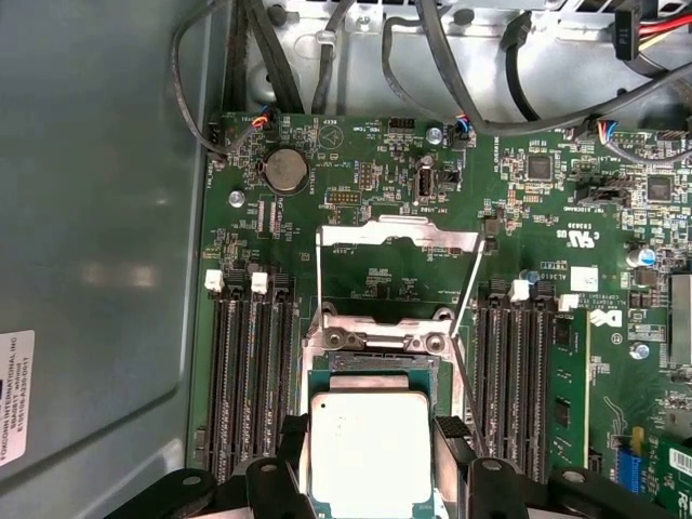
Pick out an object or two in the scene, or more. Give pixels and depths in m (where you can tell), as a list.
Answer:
- cpu cover (400, 229): 0.154 m
- locking lever (466, 302)

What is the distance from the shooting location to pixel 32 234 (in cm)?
10.2

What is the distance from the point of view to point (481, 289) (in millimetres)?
203

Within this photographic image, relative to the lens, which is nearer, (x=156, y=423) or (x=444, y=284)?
(x=156, y=423)

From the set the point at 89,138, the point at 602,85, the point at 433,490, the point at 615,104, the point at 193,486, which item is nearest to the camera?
the point at 193,486

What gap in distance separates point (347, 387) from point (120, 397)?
7.8 cm

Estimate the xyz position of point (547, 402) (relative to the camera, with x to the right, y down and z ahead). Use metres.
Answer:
(0.093, 0.063, 0.195)

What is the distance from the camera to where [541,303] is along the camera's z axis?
0.620 feet

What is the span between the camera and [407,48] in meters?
0.23

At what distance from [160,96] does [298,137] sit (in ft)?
0.22

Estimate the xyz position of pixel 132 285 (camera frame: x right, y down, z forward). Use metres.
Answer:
(-0.076, 0.007, 0.151)

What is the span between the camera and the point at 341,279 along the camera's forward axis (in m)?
0.20

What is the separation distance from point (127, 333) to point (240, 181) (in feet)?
0.30

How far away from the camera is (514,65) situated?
21.4 cm

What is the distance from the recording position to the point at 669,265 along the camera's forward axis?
203 mm

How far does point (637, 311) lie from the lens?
20.2cm

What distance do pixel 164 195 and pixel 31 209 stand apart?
2.90 inches

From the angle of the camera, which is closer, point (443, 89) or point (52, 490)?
point (52, 490)
